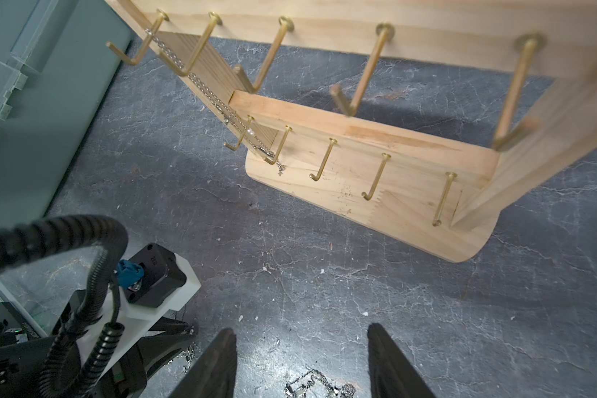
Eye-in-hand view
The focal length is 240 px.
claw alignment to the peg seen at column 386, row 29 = right 29 millimeters; up 103 millimeters
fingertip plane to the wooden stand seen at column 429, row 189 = 148 millimeters
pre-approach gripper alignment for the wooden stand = right 119 millimeters; up 4 millimeters
